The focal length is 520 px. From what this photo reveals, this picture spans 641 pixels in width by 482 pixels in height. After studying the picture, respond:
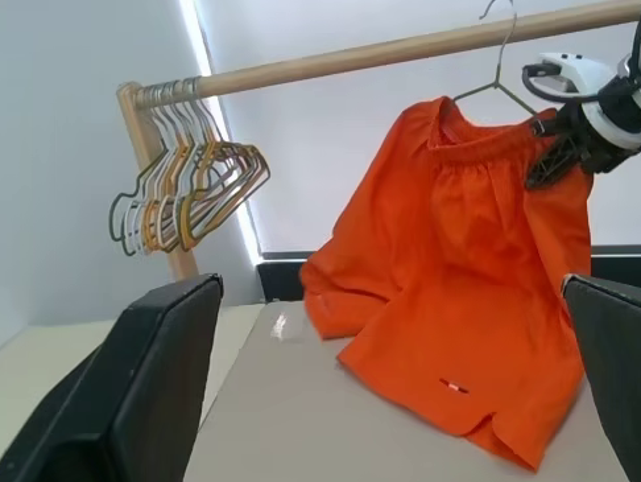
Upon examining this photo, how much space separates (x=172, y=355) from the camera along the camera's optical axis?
0.251 ft

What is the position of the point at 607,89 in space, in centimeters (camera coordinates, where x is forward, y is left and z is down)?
(43.3, -24.4, -12.9)

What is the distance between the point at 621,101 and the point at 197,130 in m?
0.570

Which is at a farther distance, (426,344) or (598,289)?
(426,344)

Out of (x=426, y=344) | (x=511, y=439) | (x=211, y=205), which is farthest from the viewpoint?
(x=211, y=205)

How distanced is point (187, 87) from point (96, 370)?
0.747 meters

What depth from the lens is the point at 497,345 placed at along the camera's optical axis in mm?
541

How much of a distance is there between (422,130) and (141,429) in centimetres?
61.1

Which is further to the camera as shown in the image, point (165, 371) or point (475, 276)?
point (475, 276)

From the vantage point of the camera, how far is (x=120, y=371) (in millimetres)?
68

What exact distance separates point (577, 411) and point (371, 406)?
0.620 ft

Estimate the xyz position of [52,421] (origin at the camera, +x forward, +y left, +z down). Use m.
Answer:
(0.063, 0.032, 0.022)

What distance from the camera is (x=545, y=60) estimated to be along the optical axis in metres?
0.485

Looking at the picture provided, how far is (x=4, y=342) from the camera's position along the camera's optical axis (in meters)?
0.795

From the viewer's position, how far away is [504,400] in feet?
1.550

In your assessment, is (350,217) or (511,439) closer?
(511,439)

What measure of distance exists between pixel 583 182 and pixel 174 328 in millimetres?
523

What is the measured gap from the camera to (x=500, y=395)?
0.481m

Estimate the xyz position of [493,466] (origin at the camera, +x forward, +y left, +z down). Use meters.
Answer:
(0.404, -0.140, 0.182)

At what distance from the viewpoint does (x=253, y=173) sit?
35.95 inches

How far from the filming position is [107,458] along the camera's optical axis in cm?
6.2

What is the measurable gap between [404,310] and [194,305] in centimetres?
54.7

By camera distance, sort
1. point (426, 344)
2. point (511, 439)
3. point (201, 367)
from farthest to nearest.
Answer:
point (426, 344), point (511, 439), point (201, 367)
